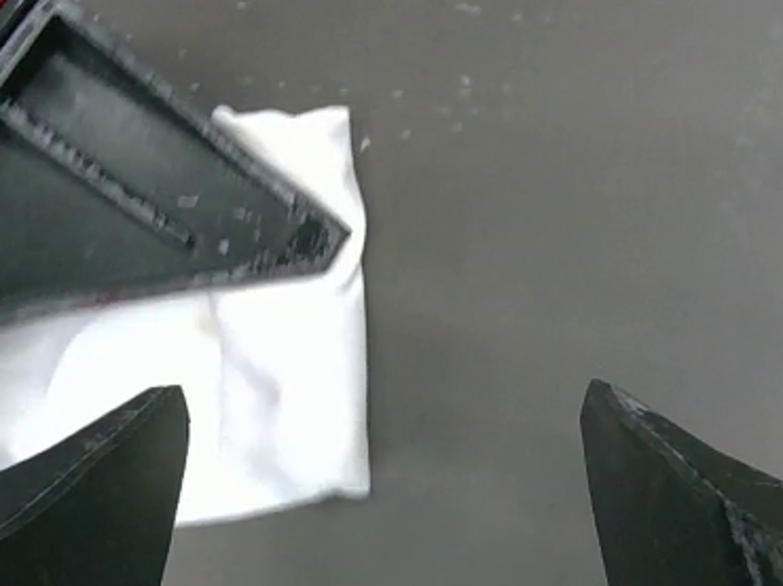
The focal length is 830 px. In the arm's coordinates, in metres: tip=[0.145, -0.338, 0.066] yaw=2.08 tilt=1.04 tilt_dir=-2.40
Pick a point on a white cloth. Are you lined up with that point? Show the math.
White cloth: pixel (267, 362)
Going straight down, the gripper lands at: (460, 408)
Offset right in the picture: about -0.047 m
Offset up in the picture: about 0.011 m
Picture right, in the arm's axes = (cos(yaw), sin(yaw)) = (cos(2.08), sin(2.08)) = (-0.487, 0.873)
Picture up, in the arm's axes = (-sin(yaw), cos(yaw)) = (-0.873, -0.487)
Move = offset right * picture right + offset up * picture up = -0.047 * (-0.487, 0.873) + 0.011 * (-0.873, -0.487) = (0.013, -0.046) m
New position = tip + move = (0.145, -0.338) + (0.013, -0.046) = (0.158, -0.384) m
Length of the move = sqrt(0.013^2 + (-0.046)^2) = 0.048 m
Lined up (within 0.02 m)? 0.048 >= 0.02, so no
